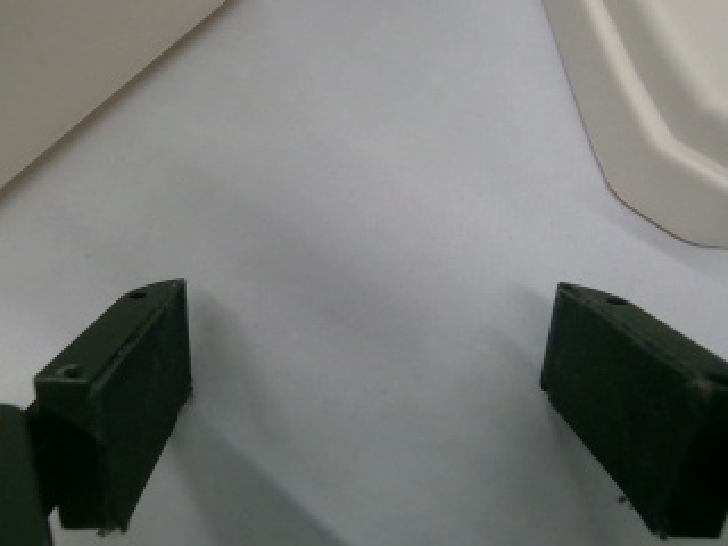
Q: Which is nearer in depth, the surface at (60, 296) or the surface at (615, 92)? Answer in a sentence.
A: The surface at (60, 296) is closer to the camera.
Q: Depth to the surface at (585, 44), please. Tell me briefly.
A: 15 centimetres, roughly.
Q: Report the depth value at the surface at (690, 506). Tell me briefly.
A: 7 centimetres or so.
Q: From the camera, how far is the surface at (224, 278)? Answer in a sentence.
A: The camera is 11 centimetres from the surface at (224, 278).
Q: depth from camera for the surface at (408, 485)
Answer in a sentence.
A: That's 10 centimetres.
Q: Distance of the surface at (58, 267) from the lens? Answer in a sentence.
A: It's about 11 centimetres away.
